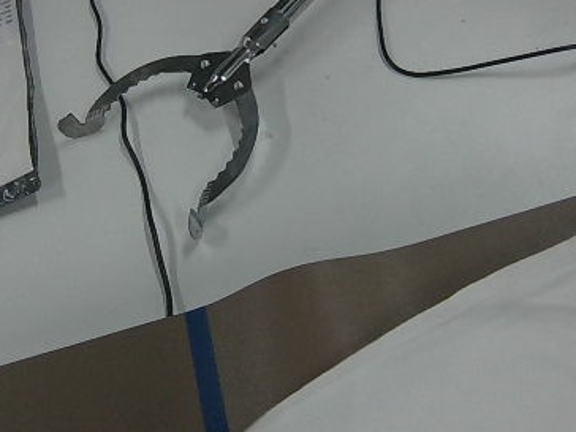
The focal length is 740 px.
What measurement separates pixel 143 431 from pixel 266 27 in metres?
0.311

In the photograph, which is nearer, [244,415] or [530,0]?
[244,415]

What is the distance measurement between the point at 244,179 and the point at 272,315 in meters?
0.185

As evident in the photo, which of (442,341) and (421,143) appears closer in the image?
(442,341)

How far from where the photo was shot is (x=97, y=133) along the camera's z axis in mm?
541

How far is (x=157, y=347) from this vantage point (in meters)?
0.330

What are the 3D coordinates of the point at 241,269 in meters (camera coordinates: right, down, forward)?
(-0.029, 0.033, 0.462)

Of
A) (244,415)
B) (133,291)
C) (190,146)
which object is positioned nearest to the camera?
(244,415)

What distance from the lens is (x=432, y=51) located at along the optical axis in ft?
1.731

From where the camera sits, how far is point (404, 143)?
492 millimetres

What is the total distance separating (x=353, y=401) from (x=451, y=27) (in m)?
0.336

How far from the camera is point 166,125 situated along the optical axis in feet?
1.745

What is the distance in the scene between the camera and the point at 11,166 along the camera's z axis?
20.99 inches

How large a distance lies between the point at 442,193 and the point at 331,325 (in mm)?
175

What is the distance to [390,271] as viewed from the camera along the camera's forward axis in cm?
33.1

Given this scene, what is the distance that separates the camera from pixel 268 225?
1.559 ft

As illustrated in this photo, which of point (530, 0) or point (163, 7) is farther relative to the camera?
point (163, 7)

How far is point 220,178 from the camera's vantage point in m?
0.482

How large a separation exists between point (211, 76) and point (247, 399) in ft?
0.895

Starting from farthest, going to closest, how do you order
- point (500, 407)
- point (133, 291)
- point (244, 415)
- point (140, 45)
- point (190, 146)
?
point (140, 45)
point (190, 146)
point (133, 291)
point (244, 415)
point (500, 407)

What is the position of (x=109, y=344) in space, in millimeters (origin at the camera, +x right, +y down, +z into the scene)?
(-81, 58, 335)

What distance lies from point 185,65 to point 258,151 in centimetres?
9.0

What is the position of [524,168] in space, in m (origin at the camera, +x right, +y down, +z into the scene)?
(0.148, -0.030, 0.467)
